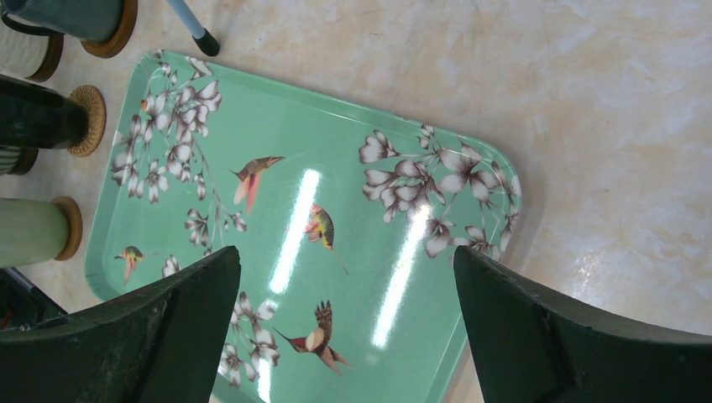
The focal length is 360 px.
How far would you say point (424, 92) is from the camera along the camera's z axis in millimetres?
293

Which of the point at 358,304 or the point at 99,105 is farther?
the point at 99,105

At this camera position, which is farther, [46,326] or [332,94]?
[332,94]

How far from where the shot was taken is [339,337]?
31.3 cm

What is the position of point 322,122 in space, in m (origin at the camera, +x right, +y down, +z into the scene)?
(-0.030, -0.073, 0.327)

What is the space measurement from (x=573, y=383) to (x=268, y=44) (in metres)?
0.374

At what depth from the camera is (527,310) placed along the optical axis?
0.090 metres

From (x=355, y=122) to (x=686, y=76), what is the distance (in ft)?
0.736

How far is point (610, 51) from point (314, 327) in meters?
0.308

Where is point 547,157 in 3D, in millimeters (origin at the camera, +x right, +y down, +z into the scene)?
(134, -33, 253)

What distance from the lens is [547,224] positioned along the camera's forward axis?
25.2cm

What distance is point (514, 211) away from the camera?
9.63 inches

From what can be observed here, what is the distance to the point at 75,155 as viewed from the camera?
49.5cm

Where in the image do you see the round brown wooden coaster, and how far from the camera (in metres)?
(70, 228), 0.492 metres

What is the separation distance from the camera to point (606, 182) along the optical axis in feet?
0.781

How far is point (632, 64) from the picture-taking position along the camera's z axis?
0.234m

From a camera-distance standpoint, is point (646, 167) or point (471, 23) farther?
point (471, 23)

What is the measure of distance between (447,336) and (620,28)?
244 millimetres
